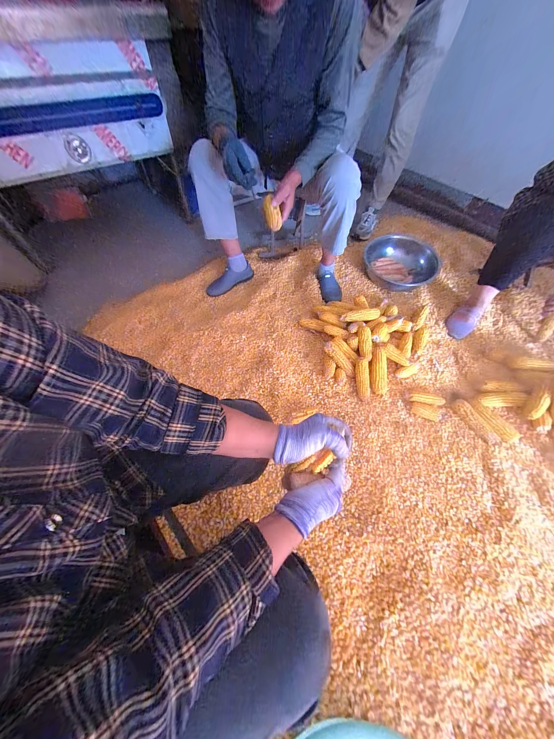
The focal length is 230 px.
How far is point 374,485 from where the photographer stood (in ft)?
2.20

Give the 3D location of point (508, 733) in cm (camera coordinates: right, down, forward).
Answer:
(43.0, 67.7, 43.6)

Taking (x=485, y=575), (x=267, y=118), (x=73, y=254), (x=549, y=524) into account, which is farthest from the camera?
(x=73, y=254)

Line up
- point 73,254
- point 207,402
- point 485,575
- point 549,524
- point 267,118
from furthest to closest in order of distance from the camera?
point 73,254 > point 267,118 > point 549,524 > point 485,575 > point 207,402

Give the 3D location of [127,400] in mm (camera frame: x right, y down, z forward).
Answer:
(-167, 35, 262)

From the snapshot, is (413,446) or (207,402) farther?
(413,446)

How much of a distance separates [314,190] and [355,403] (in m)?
0.93

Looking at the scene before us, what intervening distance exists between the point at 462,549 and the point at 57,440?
85.9cm

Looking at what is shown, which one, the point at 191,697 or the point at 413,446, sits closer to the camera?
the point at 191,697

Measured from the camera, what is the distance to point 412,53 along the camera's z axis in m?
1.10

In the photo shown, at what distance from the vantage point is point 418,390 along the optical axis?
2.812 feet

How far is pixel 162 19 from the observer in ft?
3.00

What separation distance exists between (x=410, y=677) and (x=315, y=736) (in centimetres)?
23.3

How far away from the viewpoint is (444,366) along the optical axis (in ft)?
2.96

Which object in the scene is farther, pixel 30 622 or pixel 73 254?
pixel 73 254

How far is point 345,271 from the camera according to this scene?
130.7 cm

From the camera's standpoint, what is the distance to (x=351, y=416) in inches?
31.52

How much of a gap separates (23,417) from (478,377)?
1168 mm

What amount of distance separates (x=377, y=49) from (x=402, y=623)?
2.56 meters

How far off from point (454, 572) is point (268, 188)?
5.334 ft

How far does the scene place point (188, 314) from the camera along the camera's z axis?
42.70 inches

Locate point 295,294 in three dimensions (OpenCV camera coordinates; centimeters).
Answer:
(9.2, -37.8, 118.8)

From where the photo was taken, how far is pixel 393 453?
0.73m
